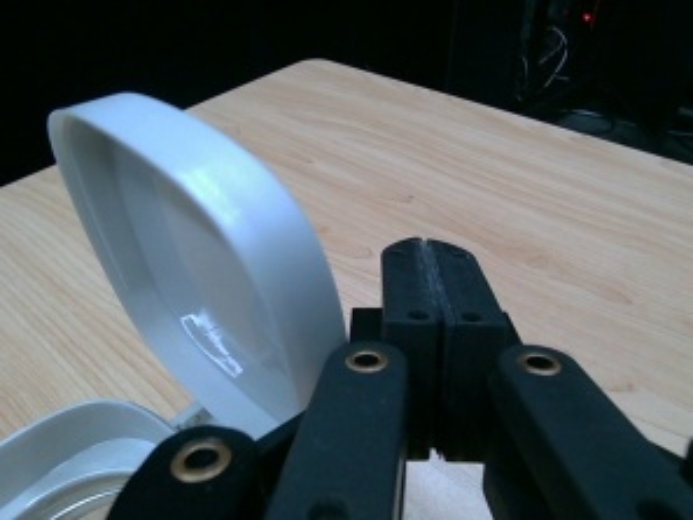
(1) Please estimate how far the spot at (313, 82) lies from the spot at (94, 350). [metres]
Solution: 0.359
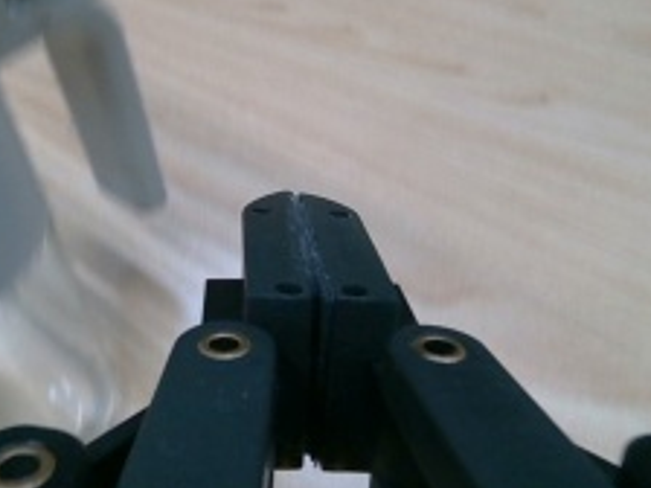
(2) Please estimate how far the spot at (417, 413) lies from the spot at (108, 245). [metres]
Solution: 0.145
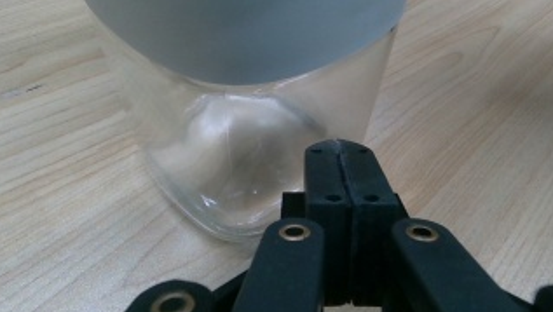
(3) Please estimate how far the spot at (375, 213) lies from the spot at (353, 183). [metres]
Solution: 0.011
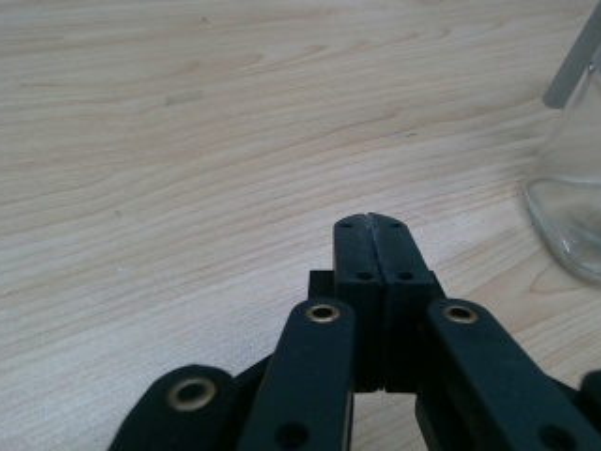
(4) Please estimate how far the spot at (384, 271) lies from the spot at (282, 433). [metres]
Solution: 0.043
